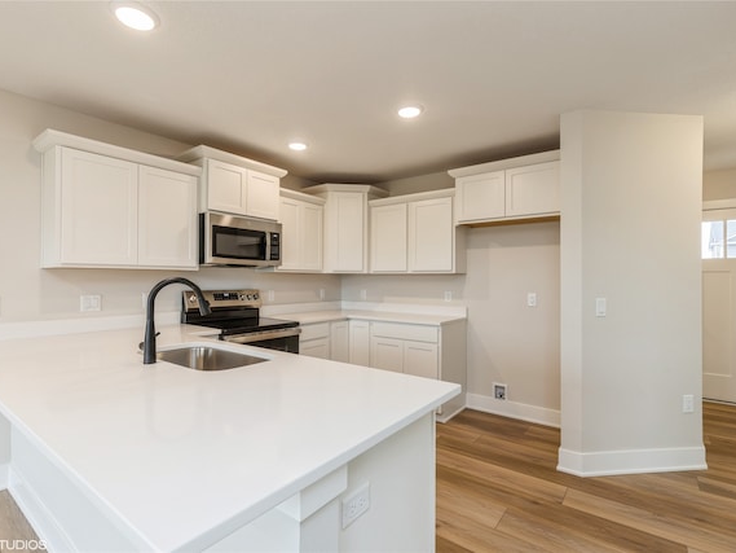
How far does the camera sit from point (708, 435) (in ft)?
10.7

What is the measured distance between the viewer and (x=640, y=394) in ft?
8.85

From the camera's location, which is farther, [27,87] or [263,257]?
[263,257]

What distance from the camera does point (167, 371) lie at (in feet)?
5.03

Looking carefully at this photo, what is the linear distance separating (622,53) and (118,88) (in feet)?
9.23

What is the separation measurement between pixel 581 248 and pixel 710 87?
3.77 feet

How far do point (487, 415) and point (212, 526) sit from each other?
3.56 meters

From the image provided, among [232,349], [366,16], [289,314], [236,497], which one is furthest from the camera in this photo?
[289,314]

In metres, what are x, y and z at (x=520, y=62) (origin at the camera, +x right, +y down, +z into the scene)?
(0.81, -1.14, 2.07)

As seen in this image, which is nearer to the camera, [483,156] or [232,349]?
[232,349]

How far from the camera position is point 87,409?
1076 mm

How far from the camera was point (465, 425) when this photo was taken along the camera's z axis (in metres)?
3.46

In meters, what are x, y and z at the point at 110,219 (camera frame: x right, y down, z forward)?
(-1.67, -0.37, 2.44)

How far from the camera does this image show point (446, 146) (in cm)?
337

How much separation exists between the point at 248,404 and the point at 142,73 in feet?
6.58

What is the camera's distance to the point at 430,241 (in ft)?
12.6

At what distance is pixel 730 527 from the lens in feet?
6.79

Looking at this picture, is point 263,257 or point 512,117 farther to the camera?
point 263,257

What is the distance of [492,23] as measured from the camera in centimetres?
175

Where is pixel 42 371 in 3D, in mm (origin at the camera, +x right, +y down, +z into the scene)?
(-1306, 378, 1500)

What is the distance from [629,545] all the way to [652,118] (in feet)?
8.57

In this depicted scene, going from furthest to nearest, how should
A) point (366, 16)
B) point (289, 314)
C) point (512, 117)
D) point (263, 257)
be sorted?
point (289, 314)
point (263, 257)
point (512, 117)
point (366, 16)

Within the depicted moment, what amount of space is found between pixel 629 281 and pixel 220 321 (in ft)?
10.2
